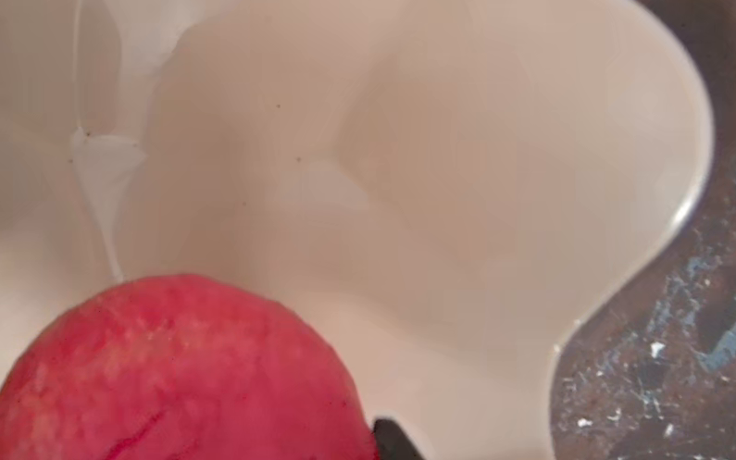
Input: In this image, is point [193, 90] over 6.2 cm away from the camera?
(A) Yes (B) No
Output: A
Input: Tell me which of point [698, 135] and point [11, 343] sits nearer to the lens.
(A) point [698, 135] (B) point [11, 343]
Output: A
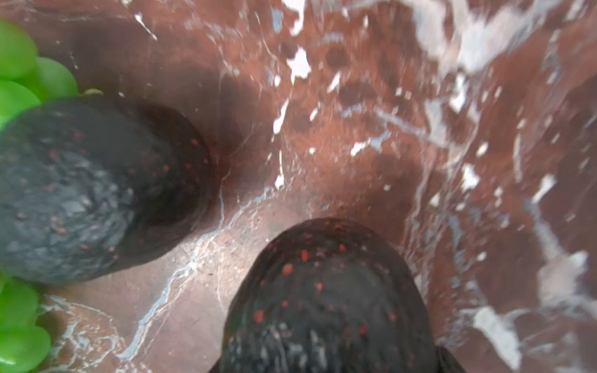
Input: In this image, is point [370, 55] over 21 cm away from the camera?
(A) No (B) Yes
Output: A
Input: Tell me which of point [150, 310] and point [499, 342] sits nearer to the lens.
(A) point [150, 310] (B) point [499, 342]
Output: B
